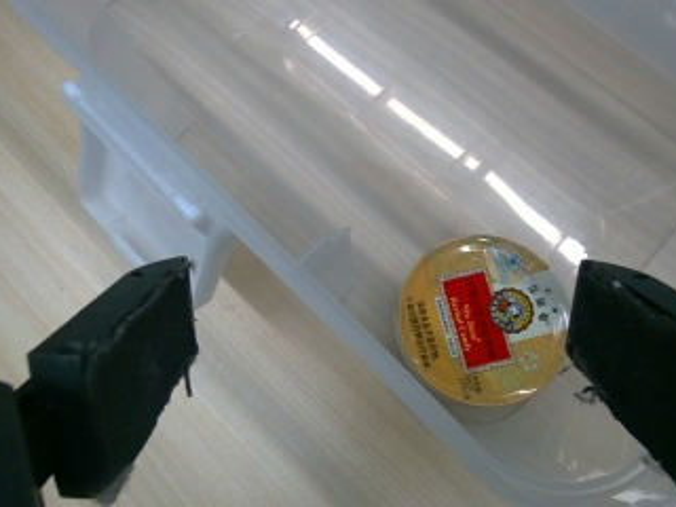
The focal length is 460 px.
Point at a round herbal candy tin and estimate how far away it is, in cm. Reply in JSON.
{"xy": [482, 309], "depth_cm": 18.5}
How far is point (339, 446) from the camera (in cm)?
20.4
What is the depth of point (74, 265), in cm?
22.9
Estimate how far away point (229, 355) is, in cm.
21.5
